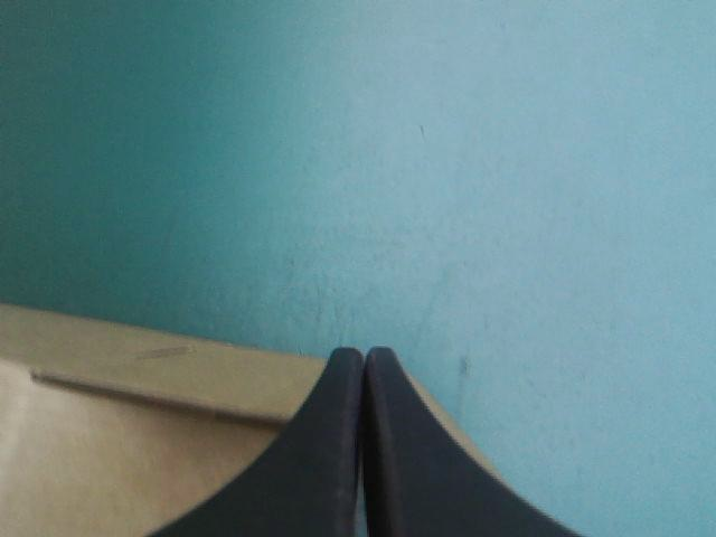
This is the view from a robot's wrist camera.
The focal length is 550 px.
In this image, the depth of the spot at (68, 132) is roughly 370 mm.
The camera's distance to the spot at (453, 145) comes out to 354 mm.
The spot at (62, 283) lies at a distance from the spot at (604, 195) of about 342 mm.
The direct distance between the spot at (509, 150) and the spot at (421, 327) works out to 125 mm.
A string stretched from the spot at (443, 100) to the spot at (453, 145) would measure 32 mm.
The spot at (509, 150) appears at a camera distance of 351 mm.
